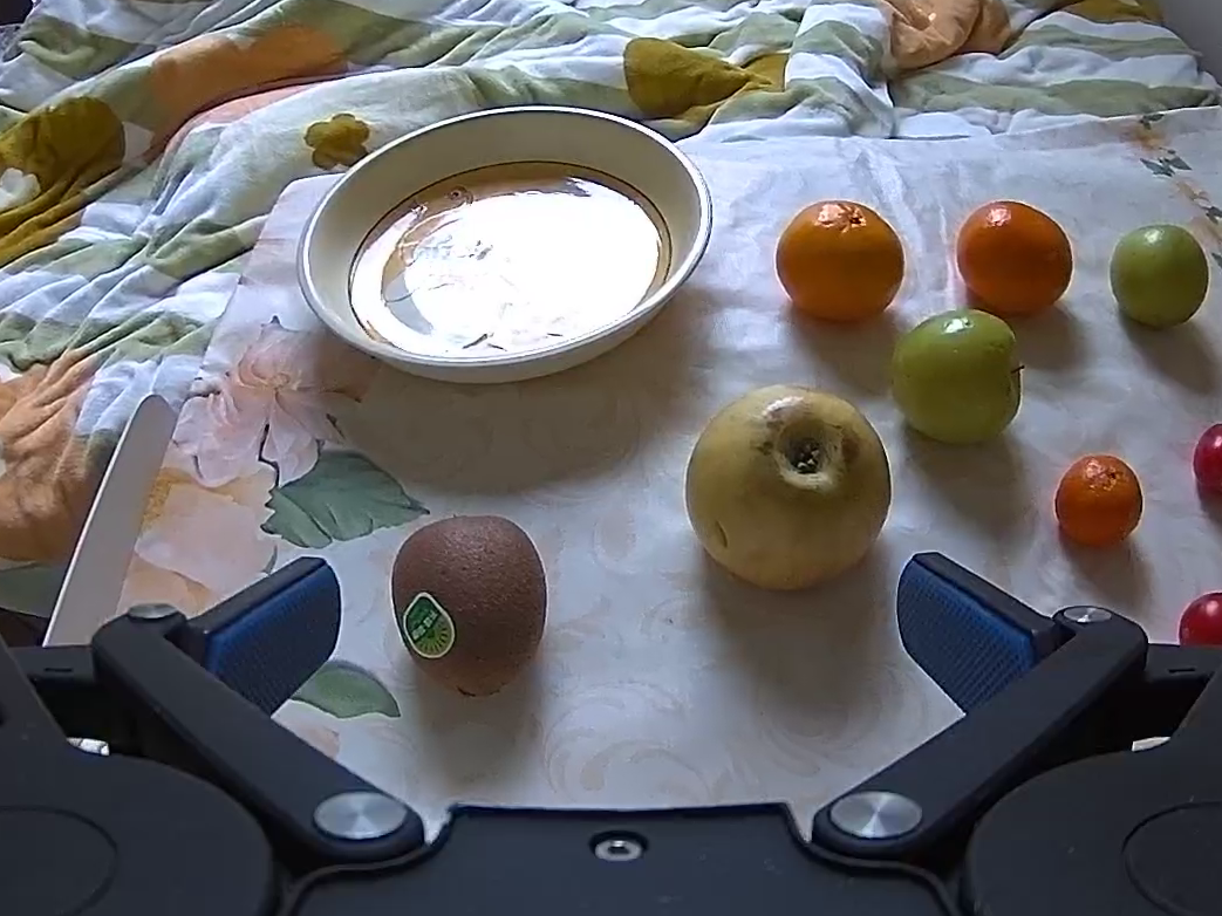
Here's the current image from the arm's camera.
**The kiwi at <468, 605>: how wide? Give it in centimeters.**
5.0

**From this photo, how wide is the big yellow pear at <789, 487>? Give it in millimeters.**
69

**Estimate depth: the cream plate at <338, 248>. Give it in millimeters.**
421

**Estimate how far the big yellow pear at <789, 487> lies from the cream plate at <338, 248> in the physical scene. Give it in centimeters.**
26.4

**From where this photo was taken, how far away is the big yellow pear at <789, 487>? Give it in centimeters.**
27.1

